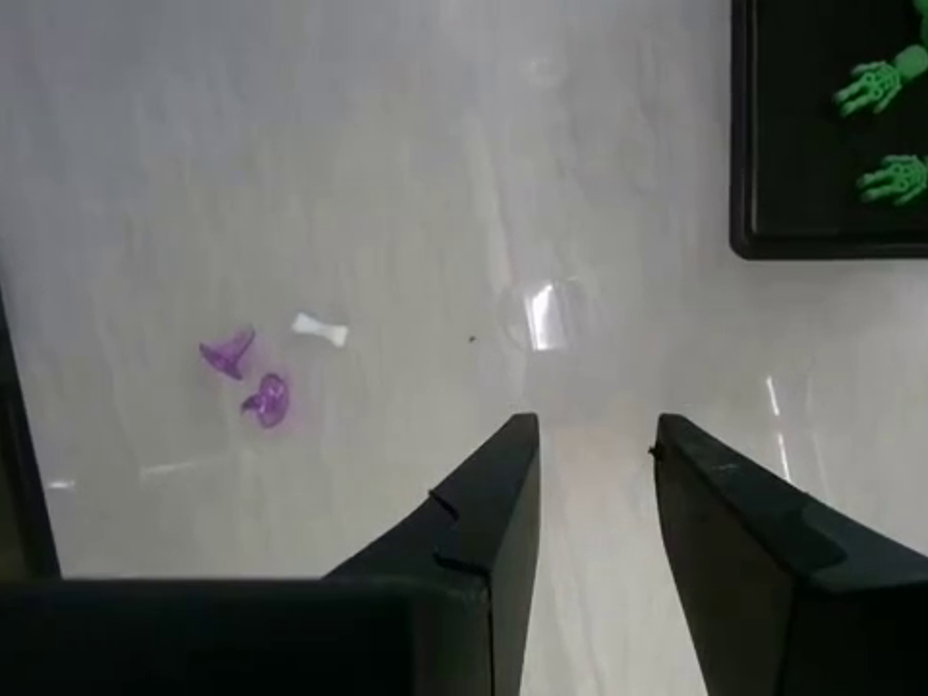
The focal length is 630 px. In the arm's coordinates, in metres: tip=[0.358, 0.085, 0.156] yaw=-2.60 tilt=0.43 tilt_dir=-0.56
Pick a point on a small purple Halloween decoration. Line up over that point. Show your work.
Small purple Halloween decoration: at (269, 403)
Spot straight below the gripper: (652, 395)
Error right in the picture ≈ -0.170 m
Error up in the picture ≈ -0.006 m
Picture right, in the arm's axes = (cos(yaw), sin(yaw)) = (cos(-2.60), sin(-2.60)) = (-0.857, -0.516)
Picture up, in the arm's axes = (-sin(yaw), cos(yaw)) = (0.516, -0.857)
Move = error right · picture right + error up · picture up = -0.170 · (-0.857, -0.516) + (-0.006) · (0.516, -0.857) = (0.143, 0.093) m
Target = tip + move = (0.358, 0.085) + (0.143, 0.093) = (0.501, 0.178) m
Length of the move = √(0.143² + 0.093²) = 0.171 m
Lined up already (within 0.02 m)? 0.171 ≥ 0.02, so no
